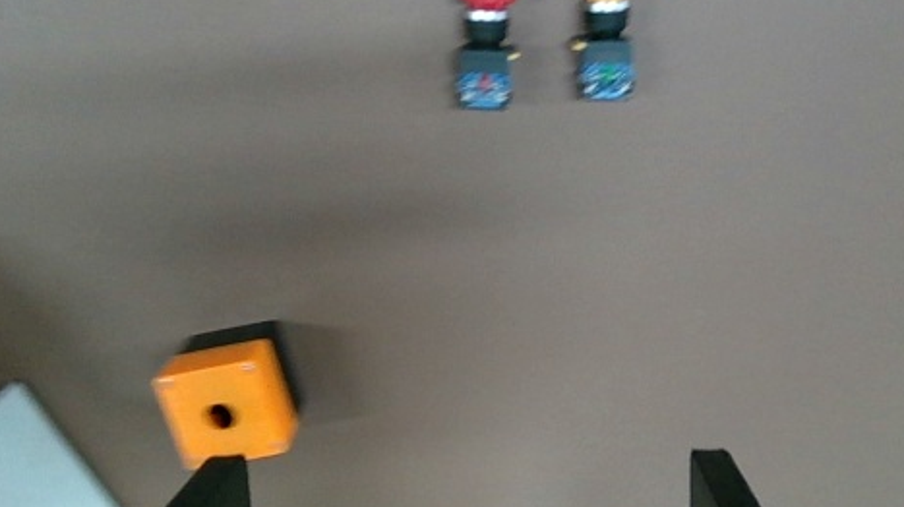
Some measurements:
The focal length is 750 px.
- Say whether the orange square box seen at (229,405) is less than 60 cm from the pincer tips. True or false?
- True.
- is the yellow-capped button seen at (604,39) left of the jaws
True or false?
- False.
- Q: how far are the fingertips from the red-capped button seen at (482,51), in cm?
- 36.1 cm.
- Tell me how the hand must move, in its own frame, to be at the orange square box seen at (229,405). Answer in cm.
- 18.9 cm left; 13.1 cm down; 34.9 cm forward.
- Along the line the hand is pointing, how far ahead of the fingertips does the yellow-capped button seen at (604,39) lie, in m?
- 0.352 m.
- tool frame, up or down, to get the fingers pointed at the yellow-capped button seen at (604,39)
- Up.
